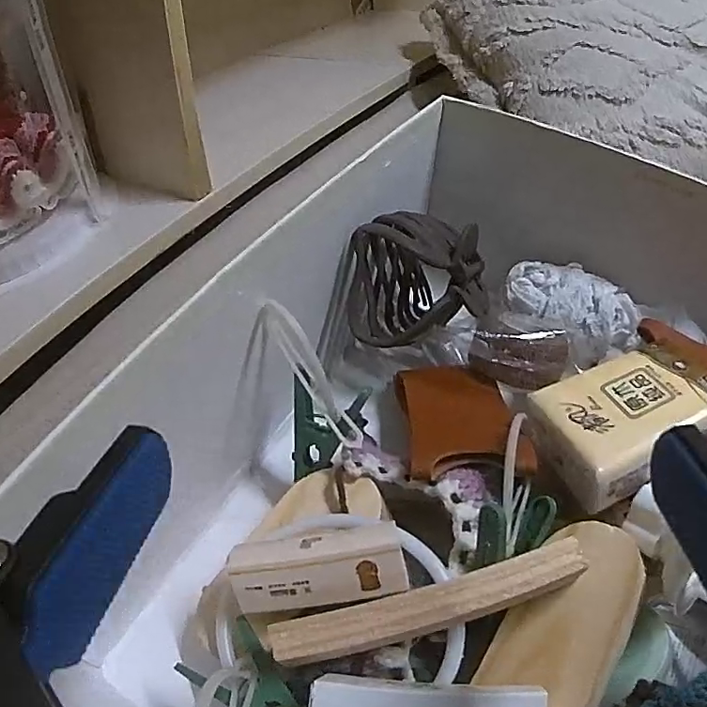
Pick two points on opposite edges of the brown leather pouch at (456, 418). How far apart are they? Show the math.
True span ≈ 4.3 cm
Endpoints: (408, 427), (508, 409)
Span in pixels = sqrt((508 - 408)^2 + (427 - 409)^2) = 102 px
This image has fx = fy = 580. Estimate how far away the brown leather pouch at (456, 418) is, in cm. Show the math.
Distance = focal length * true span / span in pixels = 580 * 4.3 / 102 = 24.5 cm
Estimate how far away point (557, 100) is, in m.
0.463
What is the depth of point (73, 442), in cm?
12.8
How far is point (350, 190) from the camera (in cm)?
24.1
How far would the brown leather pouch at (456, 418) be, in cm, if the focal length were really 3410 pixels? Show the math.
Distance = focal length * true span / span in pixels = 3410 * 4.3 / 102 = 143.8 cm
